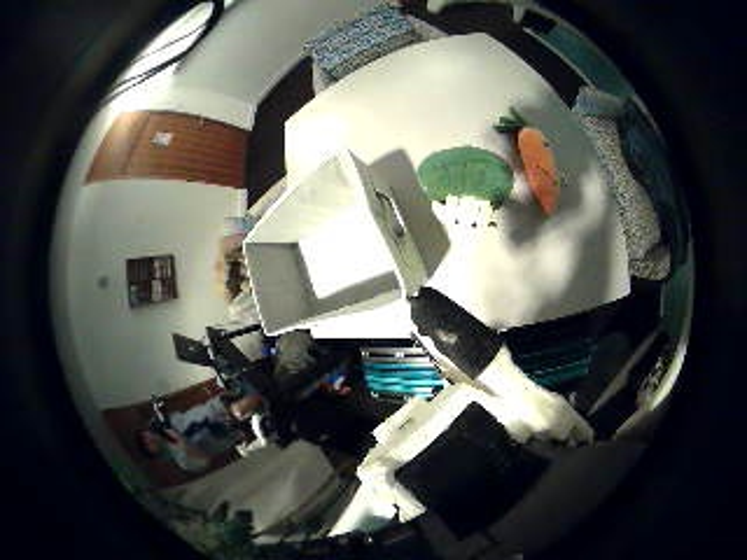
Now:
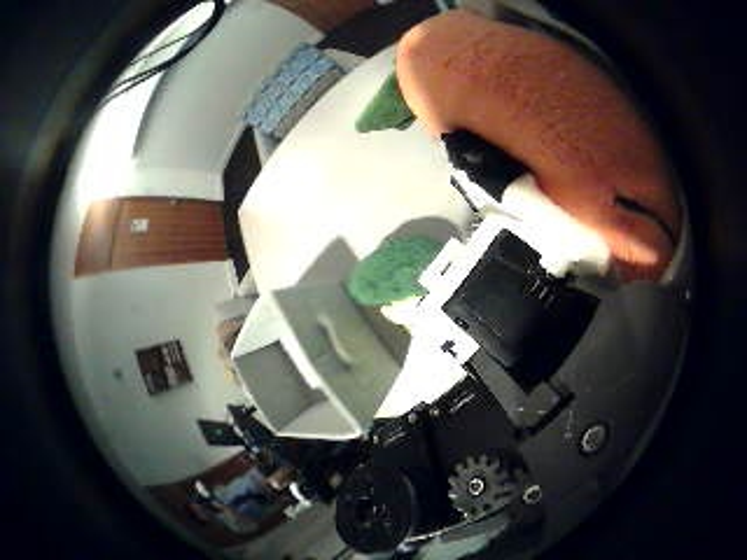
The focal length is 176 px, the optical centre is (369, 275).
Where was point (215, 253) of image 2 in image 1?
[230, 178]
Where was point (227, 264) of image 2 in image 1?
[240, 191]
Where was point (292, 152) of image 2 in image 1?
[367, 79]
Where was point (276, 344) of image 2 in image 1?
[294, 245]
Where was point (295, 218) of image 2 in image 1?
[355, 128]
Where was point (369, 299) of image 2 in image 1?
[433, 186]
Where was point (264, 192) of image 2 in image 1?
[325, 106]
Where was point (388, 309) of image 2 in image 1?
[439, 209]
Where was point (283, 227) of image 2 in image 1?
[339, 135]
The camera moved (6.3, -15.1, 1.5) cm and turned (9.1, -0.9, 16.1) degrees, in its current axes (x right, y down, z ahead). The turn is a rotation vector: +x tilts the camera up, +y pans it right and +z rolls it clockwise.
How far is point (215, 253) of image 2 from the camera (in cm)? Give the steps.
In image 1: (230, 178)
Lens distortion: too large to triangulate
Depth by eye ≈ 225.7 cm
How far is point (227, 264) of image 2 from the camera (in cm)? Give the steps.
In image 1: (240, 191)
Lens distortion: too large to triangulate
Depth by eye ≈ 237.3 cm
